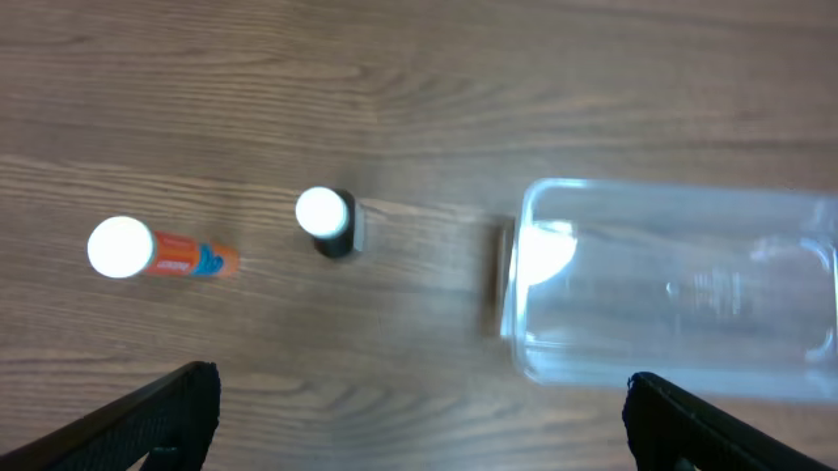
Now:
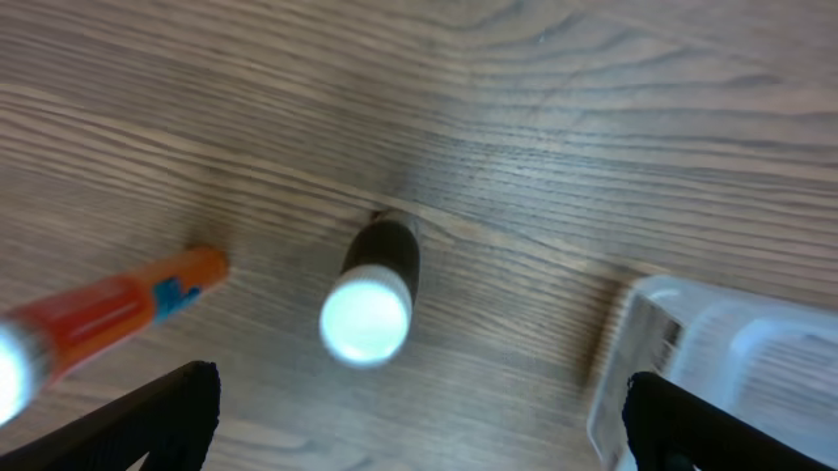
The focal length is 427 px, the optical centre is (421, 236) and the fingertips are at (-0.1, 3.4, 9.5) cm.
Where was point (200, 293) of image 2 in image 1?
[223, 267]
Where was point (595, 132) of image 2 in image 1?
[461, 138]
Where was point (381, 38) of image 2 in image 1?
[324, 105]
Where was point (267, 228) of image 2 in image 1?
[264, 227]
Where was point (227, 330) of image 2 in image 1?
[240, 304]
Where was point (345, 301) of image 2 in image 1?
[309, 201]
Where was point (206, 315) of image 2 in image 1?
[224, 296]
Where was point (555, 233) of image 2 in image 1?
[451, 202]
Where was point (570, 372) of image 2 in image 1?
[482, 296]
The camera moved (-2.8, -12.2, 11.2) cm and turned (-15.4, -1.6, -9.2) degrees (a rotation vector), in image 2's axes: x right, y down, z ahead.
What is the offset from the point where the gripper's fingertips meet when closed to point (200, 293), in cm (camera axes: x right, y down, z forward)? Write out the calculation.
Match in image 1: (223, 267)
Lens distortion: small
Without the rotation = (223, 267) rotated by (15.4, 1.6, 9.2) degrees = (239, 120)
Parallax in y = 120 - 293 = -173 px
Pixels from centre = 120 - 236 = -116 px
Depth = (focal length · move down - pixels from centre · move ahead) / parallax = (427 · (-12.2) - (-116) · 11.2) / (-173) = (-5209.4 - (-1299.2)) / (-173) = -3910.2 / (-173) = 22.6 cm
Right of the camera = (x - centre x) · depth / focal length = (200 - 421) · 22.6 / 427 = -11.7 cm
Down from the camera = (y - centre y) · depth / focal length = (293 - 236) · 22.6 / 427 = 3.0 cm
From the fingertips = (right, down, depth) - fingertips = (-11.7, 3.0, 22.6) - (-0.1, 3.4, 9.5) = (-11.6, -0.4, 13.1) cm
Would the fingertips close on that exact spot? no
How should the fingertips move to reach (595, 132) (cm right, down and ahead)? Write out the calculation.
Match in image 1: (461, 138)
Lens distortion: small
Without the rotation = (461, 138) rotated by (15.4, 1.6, 9.2) degrees = (505, 16)
Parallax in y = 16 - 132 = -116 px
Pixels from centre = 16 - 236 = -220 px
Depth = (focal length · move down - pixels from centre · move ahead) / parallax = (427 · (-12.2) - (-220) · 11.2) / (-116) = (-5209.4 - (-2464)) / (-116) = -2745.4 / (-116) = 23.7 cm
Right of the camera = (x - centre x) · depth / focal length = (595 - 421) · 23.7 / 427 = 9.7 cm
Down from the camera = (y - centre y) · depth / focal length = (132 - 236) · 23.7 / 427 = -5.8 cm
From the fingertips = (right, down, depth) - fingertips = (9.7, -5.8, 23.7) - (-0.1, 3.4, 9.5) = (9.8, -9.2, 14.2) cm
Would the fingertips close on that exact spot? no
